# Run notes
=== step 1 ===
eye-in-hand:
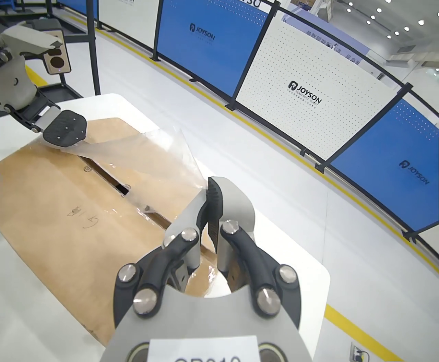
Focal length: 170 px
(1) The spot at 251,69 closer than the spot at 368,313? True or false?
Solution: false
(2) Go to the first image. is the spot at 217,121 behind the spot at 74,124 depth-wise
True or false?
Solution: true
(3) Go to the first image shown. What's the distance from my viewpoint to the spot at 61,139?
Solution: around 0.21 metres
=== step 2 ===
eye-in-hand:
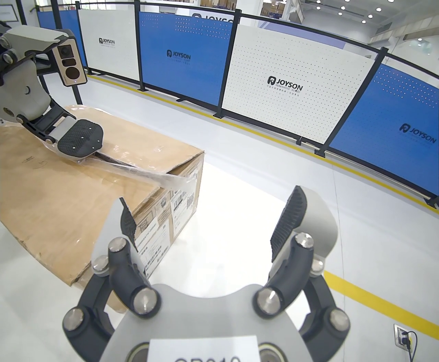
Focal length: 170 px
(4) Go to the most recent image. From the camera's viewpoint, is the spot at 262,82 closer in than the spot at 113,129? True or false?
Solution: false
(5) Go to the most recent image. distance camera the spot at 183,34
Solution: around 1.85 metres
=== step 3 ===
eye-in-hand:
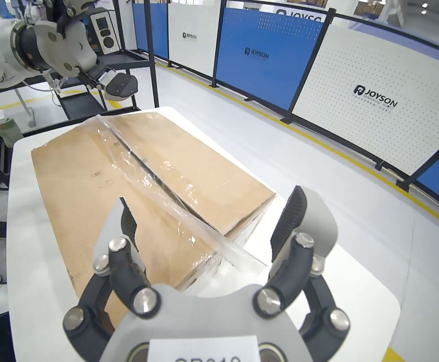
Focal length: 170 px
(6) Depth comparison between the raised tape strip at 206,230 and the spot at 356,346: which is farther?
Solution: the spot at 356,346
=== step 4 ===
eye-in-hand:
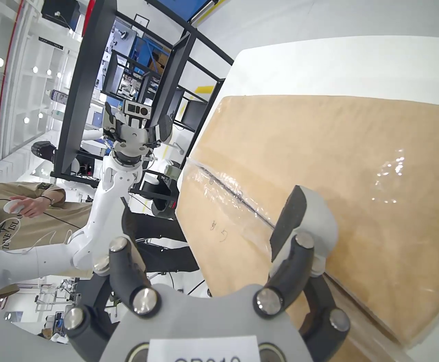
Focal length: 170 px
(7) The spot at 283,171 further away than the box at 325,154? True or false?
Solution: true
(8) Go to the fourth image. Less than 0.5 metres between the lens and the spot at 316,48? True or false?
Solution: true
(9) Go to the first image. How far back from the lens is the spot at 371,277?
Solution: around 1.32 metres
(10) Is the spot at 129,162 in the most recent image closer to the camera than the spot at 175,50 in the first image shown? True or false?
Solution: true
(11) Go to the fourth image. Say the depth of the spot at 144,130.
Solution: around 0.36 metres
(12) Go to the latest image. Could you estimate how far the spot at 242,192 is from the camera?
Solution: around 0.19 metres
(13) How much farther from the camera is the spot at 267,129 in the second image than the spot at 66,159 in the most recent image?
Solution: 1.61 metres
